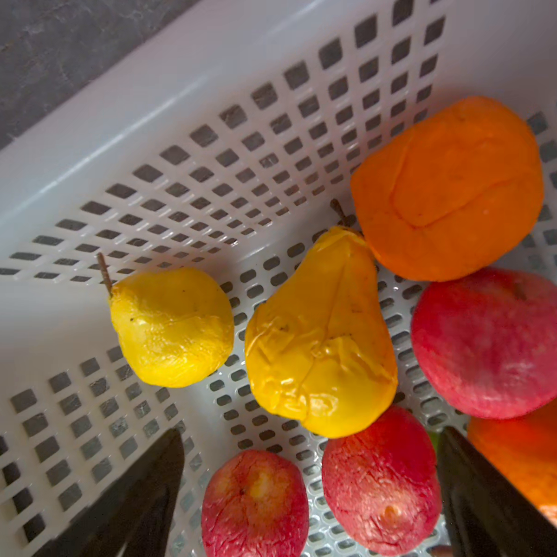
> If a push sent the red apple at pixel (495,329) sliding away from the yellow fruit at pixel (321,368), which direction would it head from the camera's viewpoint, left or right?
Right.
> Which way, left or right in the camera's view, would the yellow fruit at pixel (321,368) move if kicked on the side turned toward the red apple?
Left.
